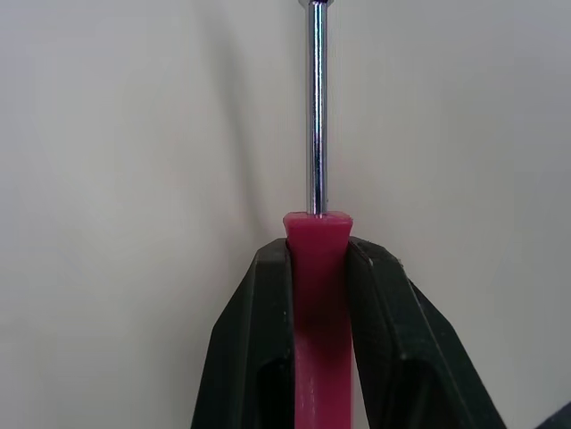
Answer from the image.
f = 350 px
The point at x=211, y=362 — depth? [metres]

0.061 metres.

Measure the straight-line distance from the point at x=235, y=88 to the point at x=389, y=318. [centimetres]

9.6 centimetres.

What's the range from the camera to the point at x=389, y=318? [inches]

2.5 inches.

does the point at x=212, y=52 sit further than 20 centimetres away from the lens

No.

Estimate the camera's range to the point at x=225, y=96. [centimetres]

12.4 centimetres.

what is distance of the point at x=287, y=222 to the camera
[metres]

0.089 metres.

